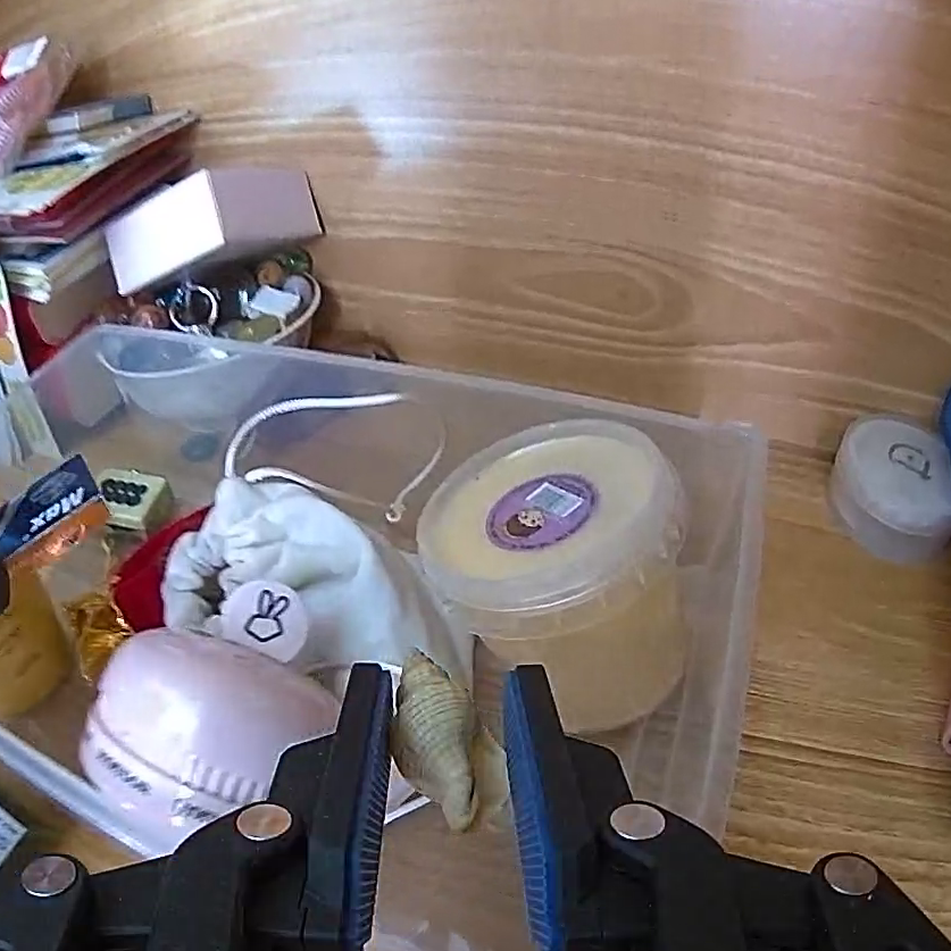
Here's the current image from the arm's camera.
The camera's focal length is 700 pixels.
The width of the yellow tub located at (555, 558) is 8 cm.
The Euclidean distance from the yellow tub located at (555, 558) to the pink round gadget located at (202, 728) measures 8 cm.
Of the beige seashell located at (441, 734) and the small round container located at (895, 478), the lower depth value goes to the beige seashell.
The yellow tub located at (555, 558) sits 16 cm from the camera.
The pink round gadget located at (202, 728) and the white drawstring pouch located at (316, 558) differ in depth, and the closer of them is the pink round gadget.
